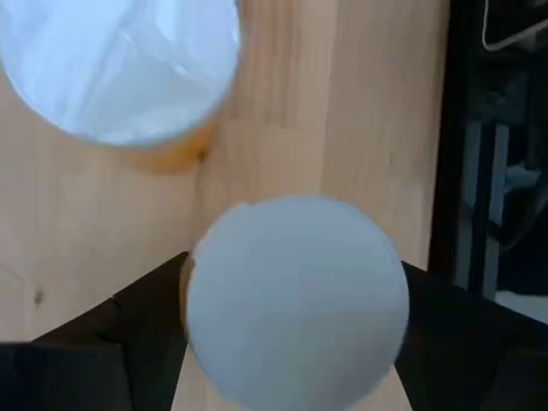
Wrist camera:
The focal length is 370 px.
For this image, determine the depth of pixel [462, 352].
The depth is 2.5 inches.

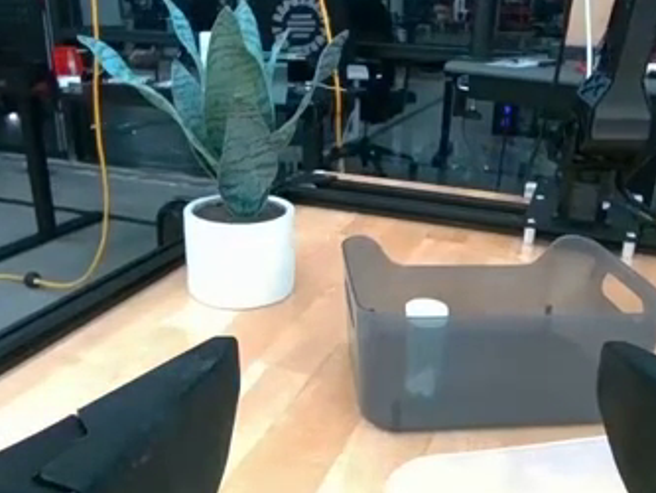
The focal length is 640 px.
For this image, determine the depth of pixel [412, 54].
The depth is 110.6 inches.

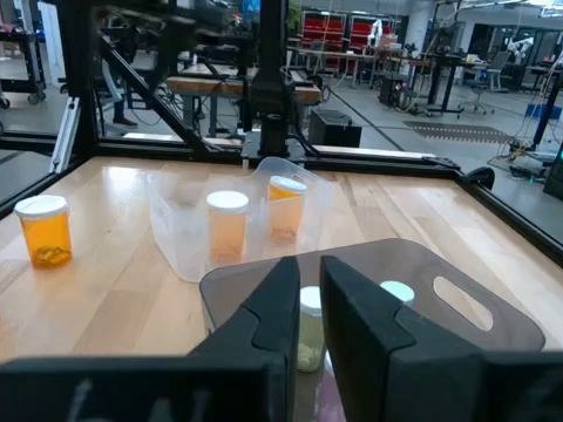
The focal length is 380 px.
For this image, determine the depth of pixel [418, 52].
The depth is 172.4 inches.

